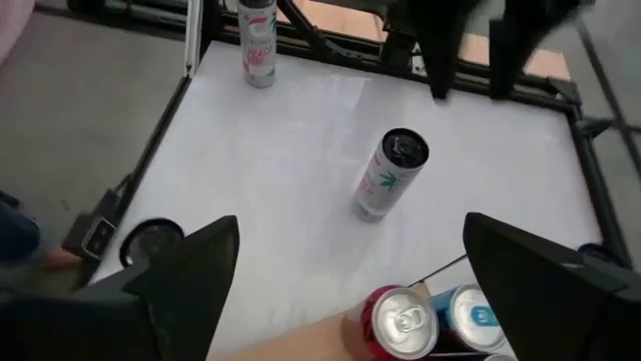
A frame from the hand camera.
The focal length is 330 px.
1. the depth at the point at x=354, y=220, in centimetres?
About 48.6 centimetres.
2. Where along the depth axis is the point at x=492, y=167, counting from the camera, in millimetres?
About 563 millimetres.
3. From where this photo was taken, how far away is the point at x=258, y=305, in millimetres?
About 414 millimetres.
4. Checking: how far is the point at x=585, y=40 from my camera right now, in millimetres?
About 2305 millimetres.
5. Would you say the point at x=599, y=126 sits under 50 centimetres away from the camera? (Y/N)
N.
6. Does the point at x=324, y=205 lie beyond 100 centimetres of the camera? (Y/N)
N.
